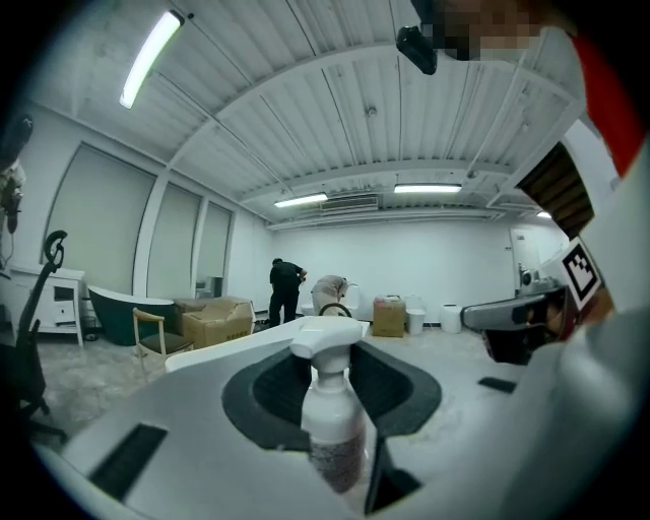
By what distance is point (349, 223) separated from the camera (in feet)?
12.75

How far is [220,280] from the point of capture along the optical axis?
9.971 feet

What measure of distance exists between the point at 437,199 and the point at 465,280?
6.488 feet

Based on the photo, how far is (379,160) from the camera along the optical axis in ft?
7.11

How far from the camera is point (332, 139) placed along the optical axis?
181.2cm

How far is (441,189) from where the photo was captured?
2.09m

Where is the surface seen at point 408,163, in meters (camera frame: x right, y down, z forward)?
(1.302, -1.535, 2.019)

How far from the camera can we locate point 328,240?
400.9 cm

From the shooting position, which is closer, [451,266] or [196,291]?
[196,291]

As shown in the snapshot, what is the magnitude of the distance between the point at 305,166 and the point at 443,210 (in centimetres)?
302.7

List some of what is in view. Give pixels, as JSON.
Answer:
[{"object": "white spray bottle", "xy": [332, 406]}]

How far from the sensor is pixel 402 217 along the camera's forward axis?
3.42m

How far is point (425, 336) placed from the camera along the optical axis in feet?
7.77

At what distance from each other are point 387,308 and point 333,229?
2384mm

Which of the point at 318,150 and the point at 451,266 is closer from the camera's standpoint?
the point at 318,150

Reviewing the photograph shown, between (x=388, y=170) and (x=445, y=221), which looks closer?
(x=388, y=170)

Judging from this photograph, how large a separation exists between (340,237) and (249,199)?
93.34 inches

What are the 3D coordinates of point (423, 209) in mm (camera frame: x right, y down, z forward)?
(2154, -1120, 3005)
